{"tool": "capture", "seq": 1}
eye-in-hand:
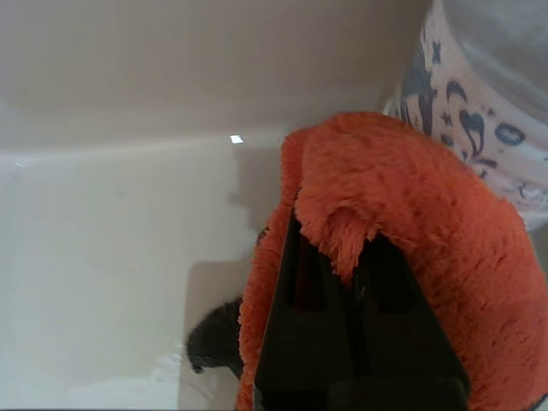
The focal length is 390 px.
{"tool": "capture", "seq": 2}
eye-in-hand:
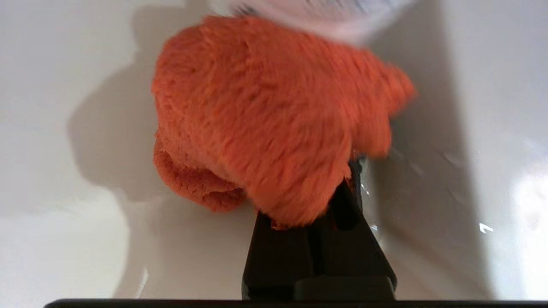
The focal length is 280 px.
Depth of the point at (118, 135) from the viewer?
Maybe 14.2 cm.
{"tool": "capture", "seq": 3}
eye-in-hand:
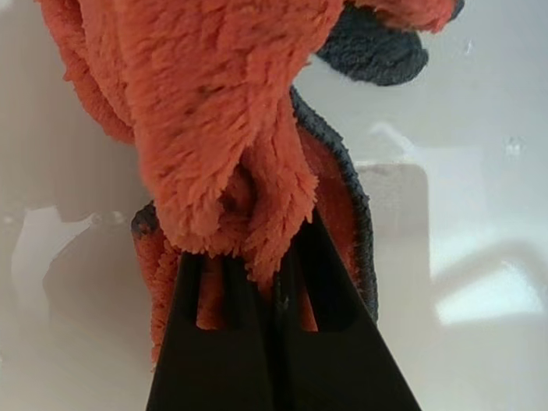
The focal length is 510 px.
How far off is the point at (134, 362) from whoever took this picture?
I'd estimate 13.9 cm.
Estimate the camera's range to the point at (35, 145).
Depth: 13.0 cm.
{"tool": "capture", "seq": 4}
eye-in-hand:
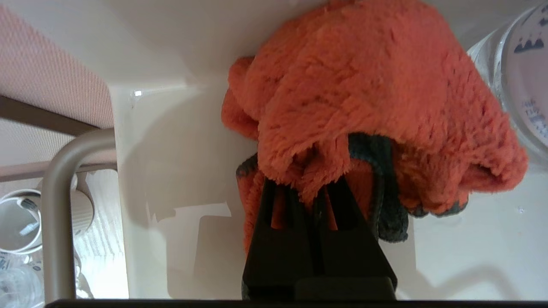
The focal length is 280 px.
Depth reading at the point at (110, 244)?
About 40.1 cm.
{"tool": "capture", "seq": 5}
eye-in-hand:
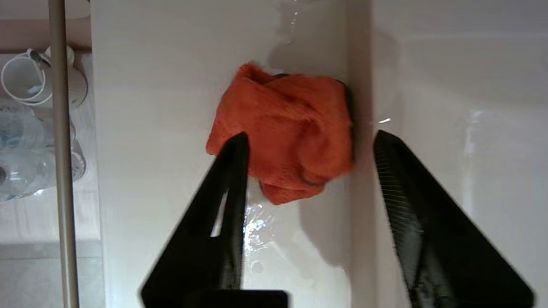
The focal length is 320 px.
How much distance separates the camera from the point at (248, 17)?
28.4 cm from the camera.
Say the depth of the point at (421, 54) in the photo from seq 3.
Looks like 15.1 cm.
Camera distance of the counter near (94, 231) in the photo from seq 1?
Depth: 18.0 cm.
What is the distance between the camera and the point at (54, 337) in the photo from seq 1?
I'd say 16.3 cm.
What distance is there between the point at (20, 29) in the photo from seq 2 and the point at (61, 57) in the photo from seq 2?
It comes to 2.1 cm.
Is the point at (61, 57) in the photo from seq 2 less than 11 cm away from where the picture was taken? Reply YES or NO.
NO
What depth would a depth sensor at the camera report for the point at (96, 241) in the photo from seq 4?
Roughly 40.0 cm.
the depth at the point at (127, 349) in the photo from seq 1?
About 16.0 cm from the camera.
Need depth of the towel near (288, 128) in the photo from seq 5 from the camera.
That's 23.6 cm.
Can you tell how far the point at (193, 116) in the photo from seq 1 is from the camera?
That's 18.6 cm.
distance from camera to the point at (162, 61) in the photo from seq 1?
I'd say 15.7 cm.
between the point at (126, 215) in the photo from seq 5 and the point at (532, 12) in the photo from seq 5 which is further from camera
The farther one is the point at (126, 215) in the photo from seq 5.
